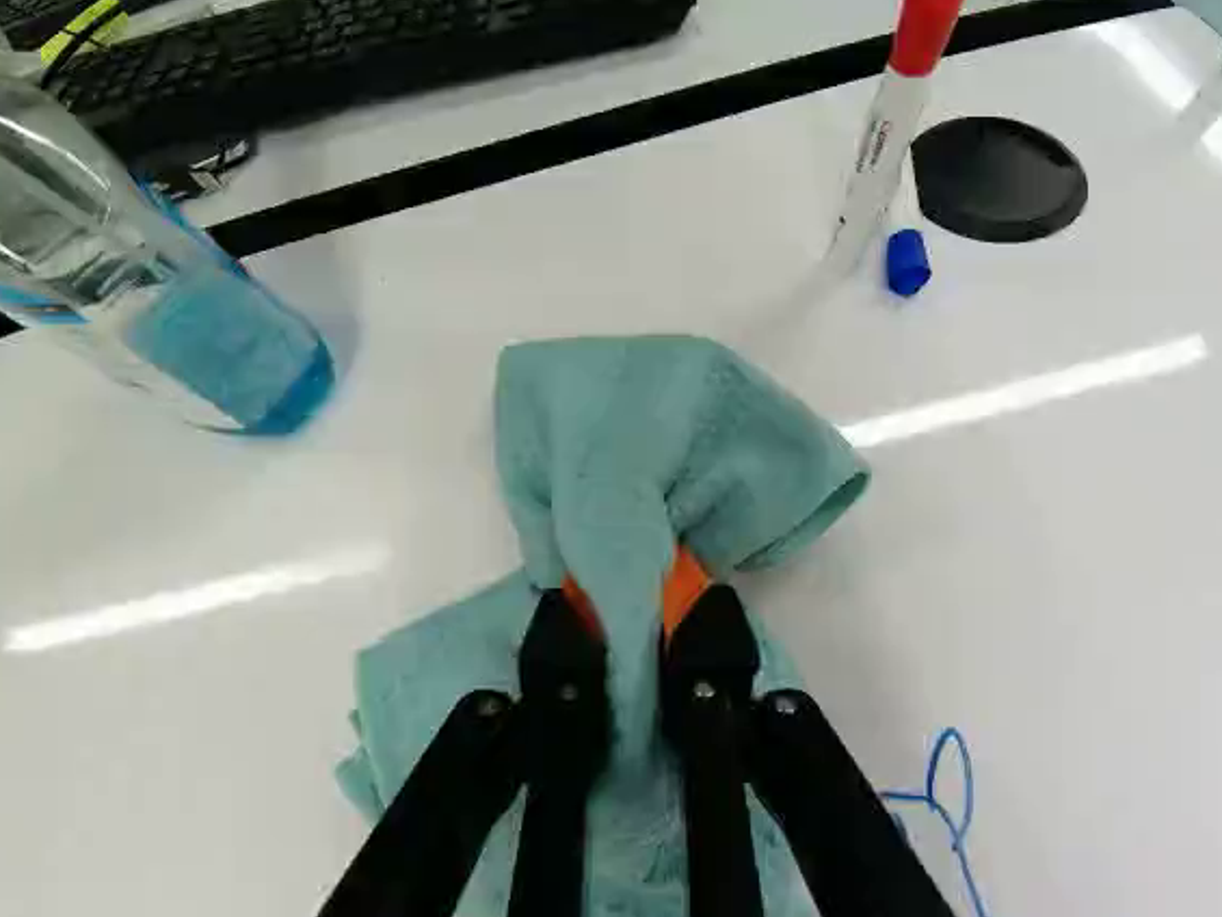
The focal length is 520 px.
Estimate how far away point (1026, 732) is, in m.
0.179
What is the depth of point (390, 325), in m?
0.273
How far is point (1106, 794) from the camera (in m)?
0.170
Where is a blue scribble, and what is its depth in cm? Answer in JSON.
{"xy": [970, 870], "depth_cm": 16.7}
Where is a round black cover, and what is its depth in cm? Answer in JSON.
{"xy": [995, 182], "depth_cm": 26.0}
